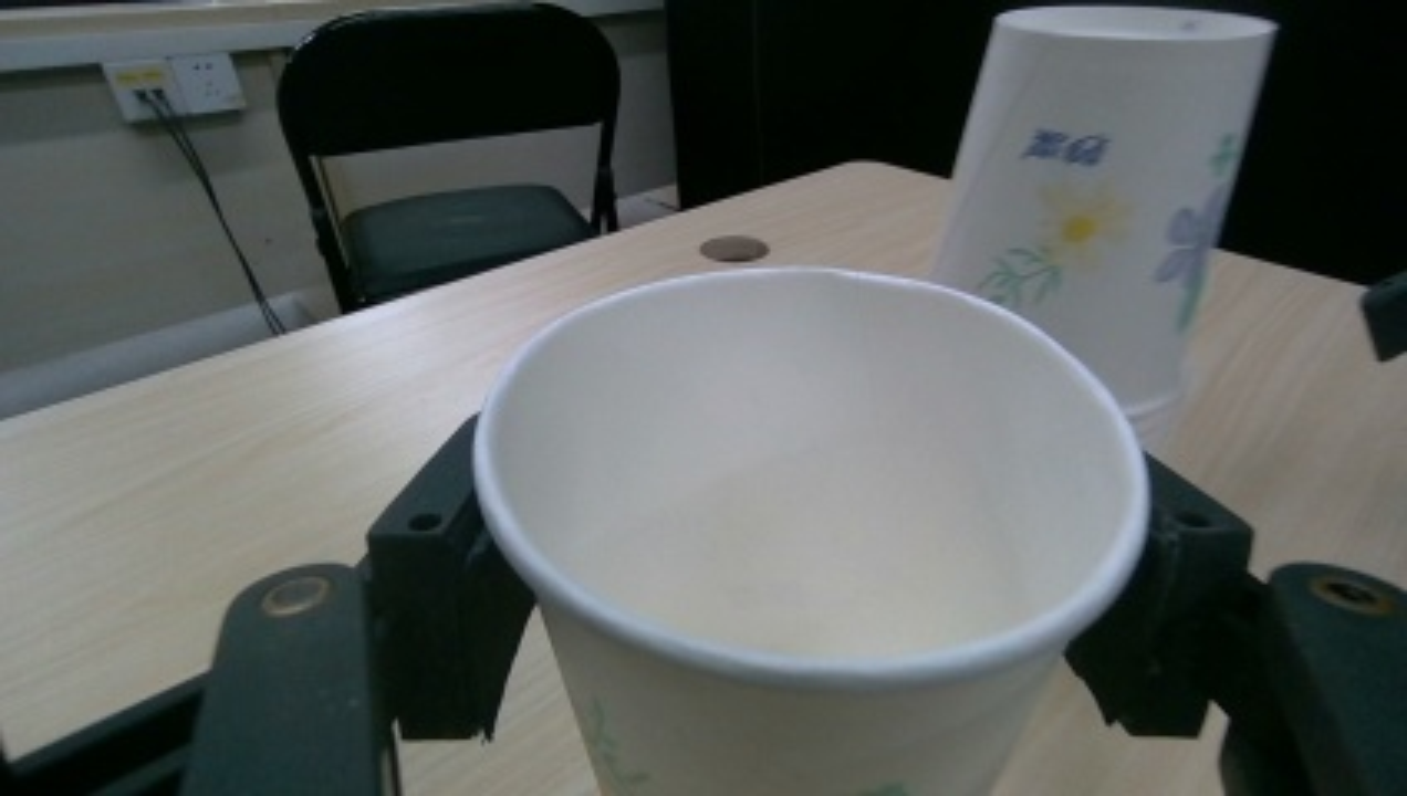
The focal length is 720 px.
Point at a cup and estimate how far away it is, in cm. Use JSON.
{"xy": [1116, 94], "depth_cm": 14.0}
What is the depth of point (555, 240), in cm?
112.3
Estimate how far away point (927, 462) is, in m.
0.097
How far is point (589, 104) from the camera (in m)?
1.019
